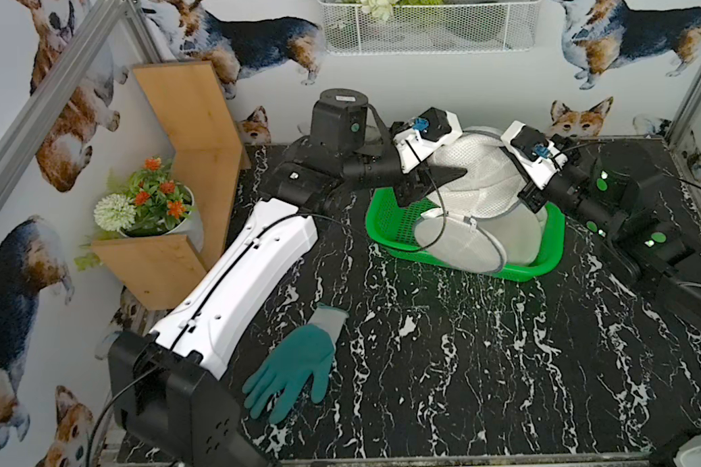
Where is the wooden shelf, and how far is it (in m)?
(193, 111), 1.050 m
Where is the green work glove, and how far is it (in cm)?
(301, 351), 91.1 cm
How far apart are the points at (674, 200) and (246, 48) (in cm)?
99.6
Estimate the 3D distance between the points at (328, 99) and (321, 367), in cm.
51.3
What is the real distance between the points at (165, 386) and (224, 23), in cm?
78.1
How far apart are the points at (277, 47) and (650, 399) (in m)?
0.978
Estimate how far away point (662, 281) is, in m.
0.540
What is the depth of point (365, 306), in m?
0.966
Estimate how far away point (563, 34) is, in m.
1.066
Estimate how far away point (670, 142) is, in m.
1.265
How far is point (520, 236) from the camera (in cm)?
101.5
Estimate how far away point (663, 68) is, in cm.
113.0
